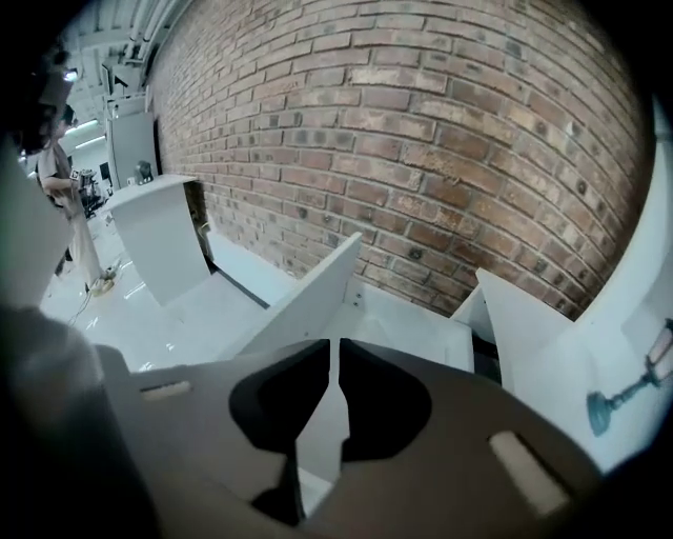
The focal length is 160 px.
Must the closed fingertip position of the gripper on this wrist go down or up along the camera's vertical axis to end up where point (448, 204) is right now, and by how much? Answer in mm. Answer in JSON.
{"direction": "up", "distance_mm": 198}

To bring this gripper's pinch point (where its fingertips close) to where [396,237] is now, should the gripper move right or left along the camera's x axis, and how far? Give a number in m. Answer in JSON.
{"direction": "right", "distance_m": 0.174}

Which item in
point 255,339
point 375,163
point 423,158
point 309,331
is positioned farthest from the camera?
point 375,163

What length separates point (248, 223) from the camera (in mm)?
716

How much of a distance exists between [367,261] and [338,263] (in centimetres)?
27.1

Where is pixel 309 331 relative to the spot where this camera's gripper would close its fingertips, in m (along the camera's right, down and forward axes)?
(-0.040, 0.058, 0.149)

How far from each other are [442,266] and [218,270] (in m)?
1.470

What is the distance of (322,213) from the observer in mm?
497

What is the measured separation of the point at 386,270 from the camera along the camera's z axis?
492mm

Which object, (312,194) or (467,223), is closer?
(467,223)

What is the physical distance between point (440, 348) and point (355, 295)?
0.724 feet

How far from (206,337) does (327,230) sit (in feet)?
3.083

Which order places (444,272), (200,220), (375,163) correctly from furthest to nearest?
(200,220) > (444,272) > (375,163)

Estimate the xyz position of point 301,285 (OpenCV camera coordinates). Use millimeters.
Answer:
(-43, 24, 188)

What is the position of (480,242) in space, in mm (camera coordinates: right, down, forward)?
(358, -58, 316)

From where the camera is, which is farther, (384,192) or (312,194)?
(312,194)

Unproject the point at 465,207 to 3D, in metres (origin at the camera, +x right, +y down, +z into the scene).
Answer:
(0.301, -0.136, 0.301)

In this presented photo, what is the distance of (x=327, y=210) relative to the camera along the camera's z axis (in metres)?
0.483

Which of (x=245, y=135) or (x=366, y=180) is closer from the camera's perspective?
(x=366, y=180)

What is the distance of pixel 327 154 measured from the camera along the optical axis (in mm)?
390

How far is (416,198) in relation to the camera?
348 millimetres

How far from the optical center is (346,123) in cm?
32.4

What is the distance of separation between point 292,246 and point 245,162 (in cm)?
41.2

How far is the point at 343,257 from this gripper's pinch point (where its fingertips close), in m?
0.180

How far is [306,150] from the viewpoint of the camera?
1.337 feet

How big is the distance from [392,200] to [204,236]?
1289mm

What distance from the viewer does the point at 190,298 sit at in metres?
0.893
